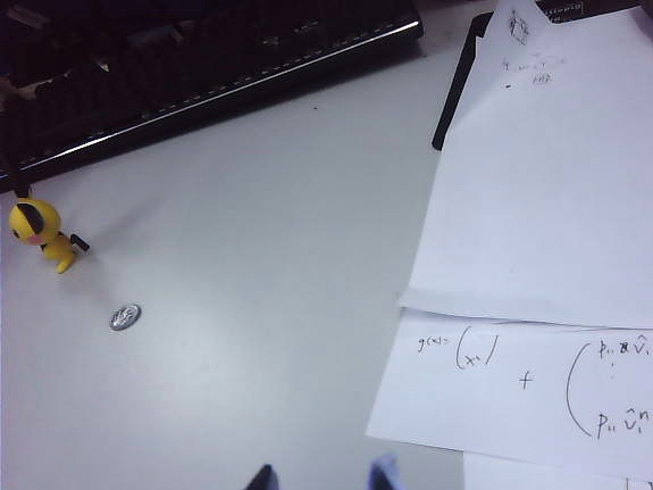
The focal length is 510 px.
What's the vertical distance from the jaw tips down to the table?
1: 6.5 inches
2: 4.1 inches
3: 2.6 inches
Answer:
2
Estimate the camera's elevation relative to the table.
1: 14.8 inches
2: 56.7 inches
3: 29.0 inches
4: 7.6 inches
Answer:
4
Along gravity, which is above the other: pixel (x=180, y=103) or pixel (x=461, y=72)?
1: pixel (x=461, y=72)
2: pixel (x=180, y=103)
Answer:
2
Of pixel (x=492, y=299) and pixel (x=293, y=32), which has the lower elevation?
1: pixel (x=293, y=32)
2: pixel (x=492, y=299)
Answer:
2
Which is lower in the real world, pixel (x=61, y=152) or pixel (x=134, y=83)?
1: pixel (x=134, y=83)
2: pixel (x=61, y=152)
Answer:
2
